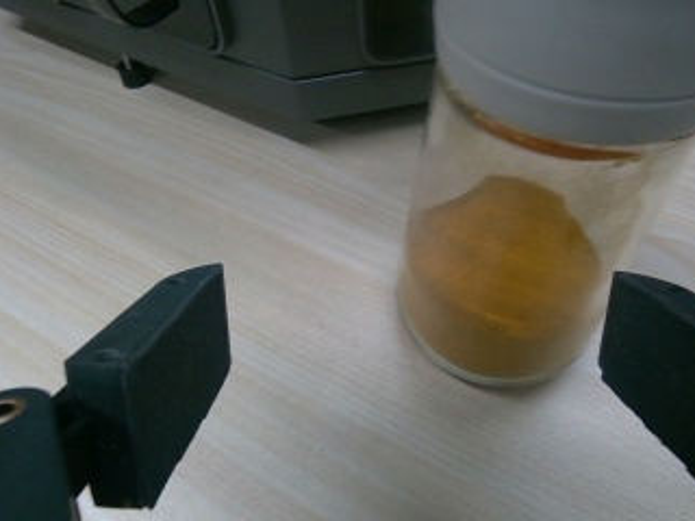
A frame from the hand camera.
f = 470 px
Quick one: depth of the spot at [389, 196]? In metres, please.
about 0.198 metres
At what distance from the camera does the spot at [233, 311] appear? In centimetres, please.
about 17.1 centimetres
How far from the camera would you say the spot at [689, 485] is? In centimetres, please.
about 12.8 centimetres
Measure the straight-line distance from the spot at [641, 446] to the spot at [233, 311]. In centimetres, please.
about 13.8 centimetres
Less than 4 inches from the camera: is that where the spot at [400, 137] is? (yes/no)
no
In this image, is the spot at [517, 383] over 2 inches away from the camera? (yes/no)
yes
